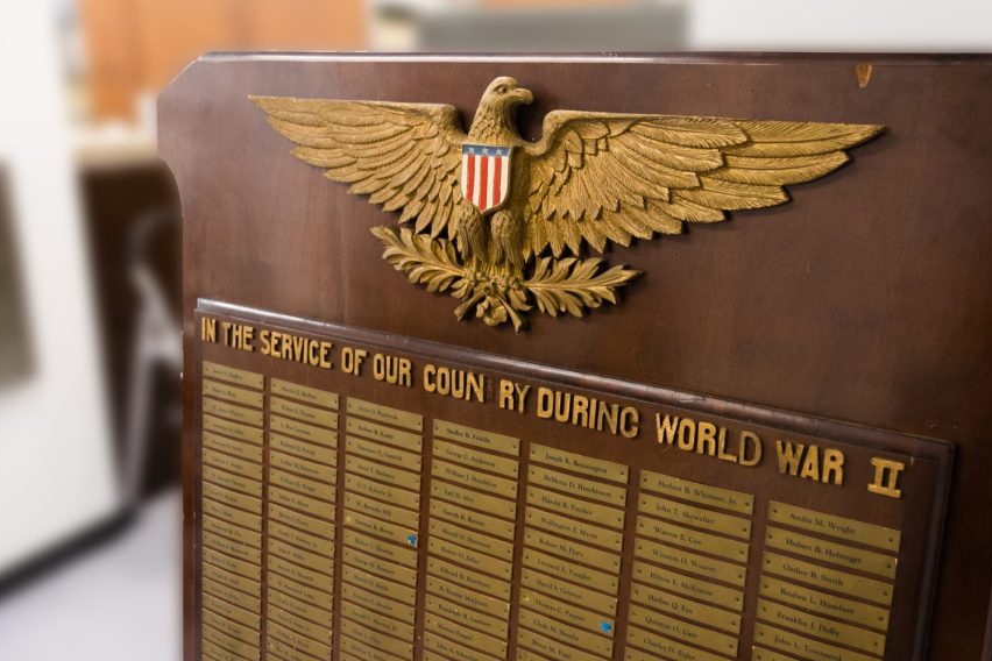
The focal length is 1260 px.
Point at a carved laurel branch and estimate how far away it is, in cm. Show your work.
Pixel: (503, 281)
Edges: (382, 255), (616, 298)
Span in pixels = √((616 − 382)² + (298 − 255)²) = 238 px
True span ≈ 14.6 cm
Depth = focal length × true span ÷ span in pixels = 1260 × 14.6 ÷ 238 = 77.3 cm
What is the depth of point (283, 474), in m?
0.888
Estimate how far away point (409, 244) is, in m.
0.797
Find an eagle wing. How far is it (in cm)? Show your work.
Pixel: (667, 171)
Edges: (528, 193), (881, 129)
Span in pixels = √((881 − 528)² + (193 − 129)²) = 359 px
True span ≈ 20.4 cm
Depth = focal length × true span ÷ span in pixels = 1260 × 20.4 ÷ 359 = 71.6 cm
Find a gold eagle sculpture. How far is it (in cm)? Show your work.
Pixel: (546, 187)
Edges: (293, 154), (880, 130)
Span in pixels = √((880 − 293)² + (154 − 130)²) = 587 px
True span ≈ 34.9 cm
Depth = focal length × true span ÷ span in pixels = 1260 × 34.9 ÷ 587 = 74.9 cm
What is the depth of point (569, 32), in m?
0.826
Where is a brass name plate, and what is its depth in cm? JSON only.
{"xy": [820, 652], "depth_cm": 71.4}
